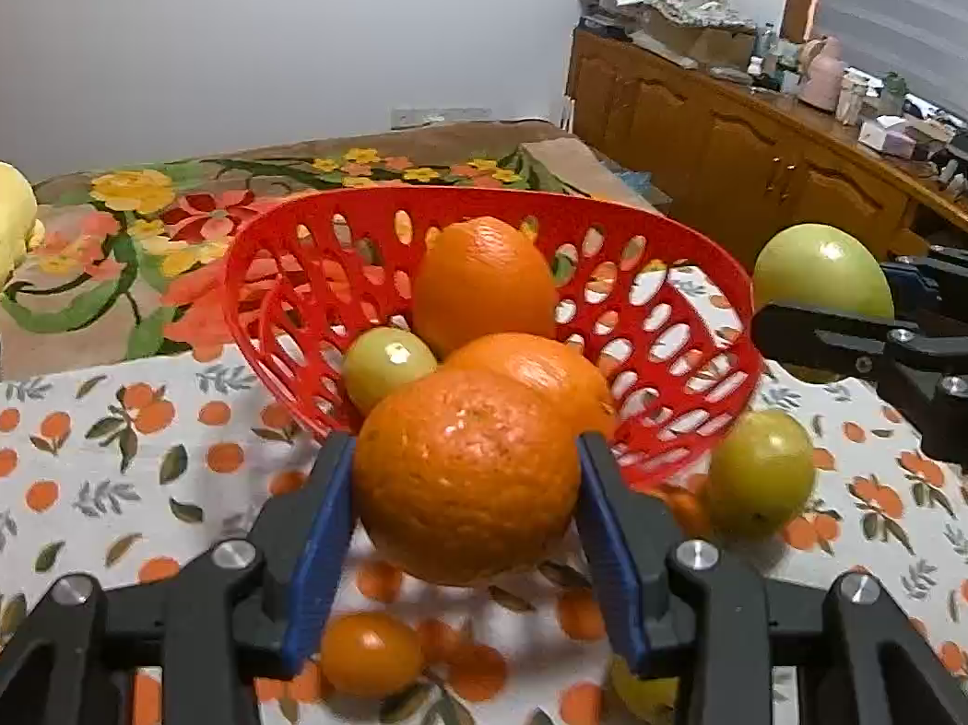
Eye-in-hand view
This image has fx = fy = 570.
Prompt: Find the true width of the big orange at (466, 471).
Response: 4.4 centimetres

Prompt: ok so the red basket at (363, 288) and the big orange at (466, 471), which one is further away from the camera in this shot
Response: the red basket

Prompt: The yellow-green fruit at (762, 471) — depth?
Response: 23.2 centimetres

